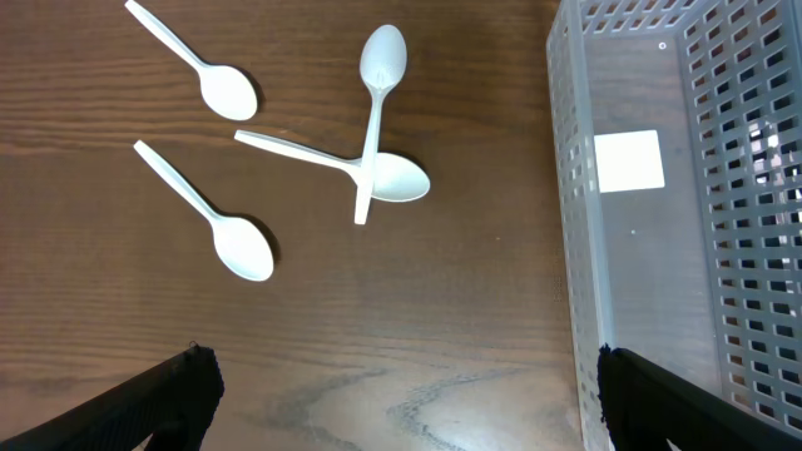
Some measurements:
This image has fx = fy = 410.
1. With y measured upward from the image's bottom edge, is the y of the white utensil seen at column 241, row 243 less than the y of the handle seen at column 166, row 171?
Yes.
2. If this picture were rotated 180 degrees, would the white label seen at column 628, row 150 end up to the left or right of the white utensil seen at column 241, row 243?
Left.
3. If someone pokes the left side of the handle seen at column 166, row 171 from the camera's perspective, does it slide closer or farther with respect to the white label seen at column 628, row 150?
Closer.
4. Should the camera pan right to bring the white utensil seen at column 241, row 243 to the centre of the shot?
No.
